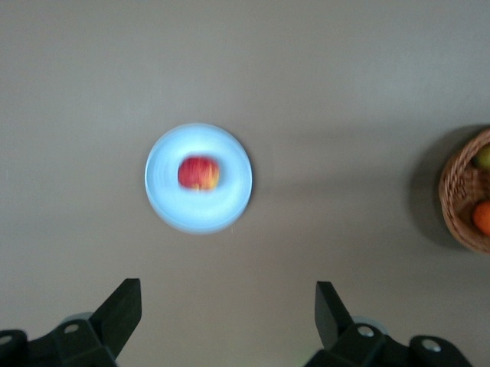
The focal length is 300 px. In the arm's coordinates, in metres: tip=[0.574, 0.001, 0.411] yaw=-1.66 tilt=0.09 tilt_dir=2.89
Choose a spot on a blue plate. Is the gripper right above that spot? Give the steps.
Blue plate: at (191, 210)
Where the gripper would land: (245, 182)
Gap right in the picture: about -0.105 m
Gap up in the picture: about -0.056 m
Picture right, in the arm's axes = (cos(yaw), sin(yaw)) = (cos(-1.66), sin(-1.66)) = (-0.089, -0.996)
Picture up, in the arm's axes = (-sin(yaw), cos(yaw)) = (0.996, -0.089)
Move = gap right * picture right + gap up * picture up = -0.105 * (-0.089, -0.996) + (-0.056) * (0.996, -0.089) = (-0.046, 0.110) m
New position = tip + move = (0.574, 0.001) + (-0.046, 0.110) = (0.528, 0.111) m
Distance to move = sqrt((-0.046)^2 + 0.110^2) = 0.119 m
Lined up (within 0.02 m)? 0.119 >= 0.02, so no
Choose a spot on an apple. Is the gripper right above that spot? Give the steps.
Apple: at (197, 173)
Where the gripper would land: (245, 182)
Gap right in the picture: about -0.076 m
Gap up in the picture: about 0.025 m
Picture right, in the arm's axes = (cos(yaw), sin(yaw)) = (cos(-1.66), sin(-1.66)) = (-0.089, -0.996)
Picture up, in the arm's axes = (-sin(yaw), cos(yaw)) = (0.996, -0.089)
Move = gap right * picture right + gap up * picture up = -0.076 * (-0.089, -0.996) + 0.025 * (0.996, -0.089) = (0.032, 0.073) m
New position = tip + move = (0.574, 0.001) + (0.032, 0.073) = (0.606, 0.074) m
Distance to move = sqrt(0.032^2 + 0.073^2) = 0.080 m
Lined up (within 0.02 m)? 0.080 >= 0.02, so no
